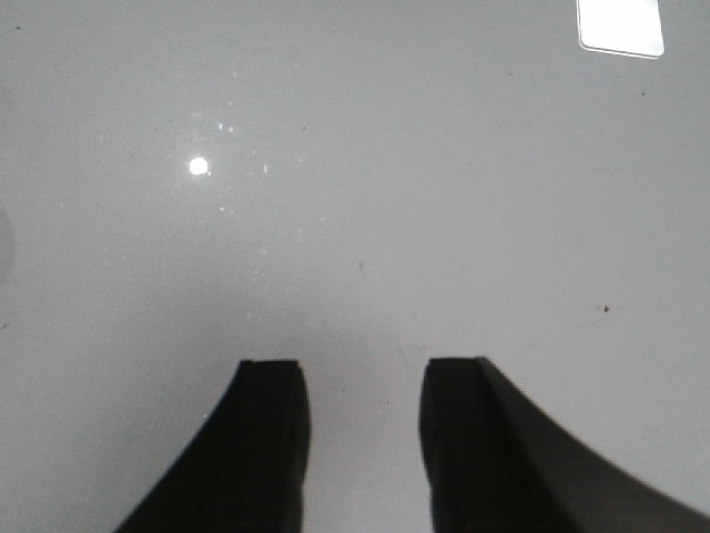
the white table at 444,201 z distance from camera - 35.5 cm
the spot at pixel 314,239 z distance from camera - 33.7 cm
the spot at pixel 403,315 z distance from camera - 32.3 cm
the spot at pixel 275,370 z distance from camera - 10.9 cm
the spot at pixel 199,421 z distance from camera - 29.2 cm
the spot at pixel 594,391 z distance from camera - 31.4 cm
